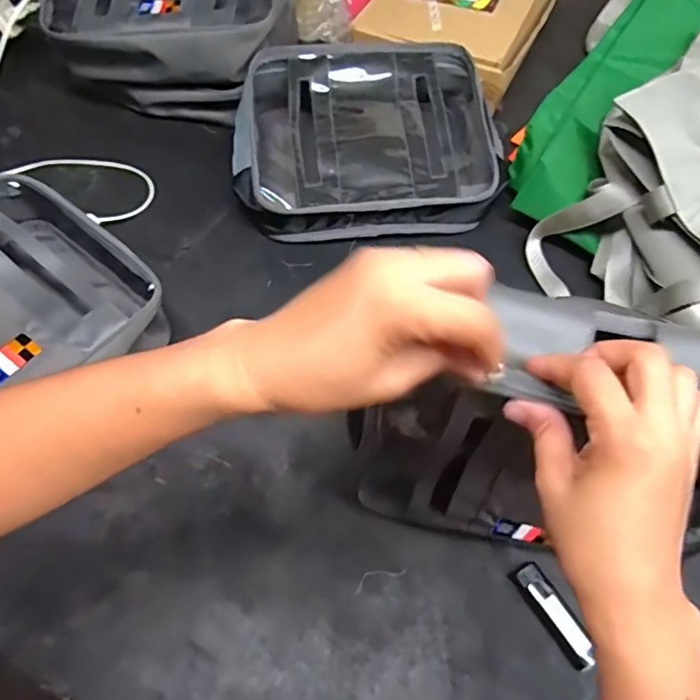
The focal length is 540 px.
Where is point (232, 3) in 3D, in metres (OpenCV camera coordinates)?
(-0.134, -0.393, 0.618)

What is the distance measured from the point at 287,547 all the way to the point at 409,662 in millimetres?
127

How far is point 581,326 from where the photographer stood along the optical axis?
31.1cm

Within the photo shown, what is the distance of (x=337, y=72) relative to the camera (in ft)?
2.096

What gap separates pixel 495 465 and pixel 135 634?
11.86 inches

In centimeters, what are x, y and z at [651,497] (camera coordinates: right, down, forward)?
(12.6, 6.2, 22.8)

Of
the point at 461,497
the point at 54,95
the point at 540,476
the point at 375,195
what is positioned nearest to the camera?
the point at 540,476

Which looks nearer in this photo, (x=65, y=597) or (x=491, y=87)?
(x=65, y=597)

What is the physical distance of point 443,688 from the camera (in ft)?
1.337

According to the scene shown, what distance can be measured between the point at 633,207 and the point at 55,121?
698mm

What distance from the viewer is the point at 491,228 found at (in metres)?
0.624

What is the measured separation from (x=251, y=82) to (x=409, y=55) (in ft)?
0.628

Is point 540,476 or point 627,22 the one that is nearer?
point 540,476

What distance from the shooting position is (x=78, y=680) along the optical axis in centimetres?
40.0

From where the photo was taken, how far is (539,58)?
2.633ft

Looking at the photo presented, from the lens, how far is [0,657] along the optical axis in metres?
0.404

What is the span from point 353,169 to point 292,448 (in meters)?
0.313

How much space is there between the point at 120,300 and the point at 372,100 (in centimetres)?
37.0

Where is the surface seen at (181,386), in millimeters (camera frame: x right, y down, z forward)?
(-77, 17, 249)

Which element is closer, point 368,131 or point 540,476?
point 540,476

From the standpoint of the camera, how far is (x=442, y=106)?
2.103 ft

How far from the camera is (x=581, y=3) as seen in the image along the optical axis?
0.801m

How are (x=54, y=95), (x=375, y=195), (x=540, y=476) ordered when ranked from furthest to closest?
(x=54, y=95), (x=375, y=195), (x=540, y=476)
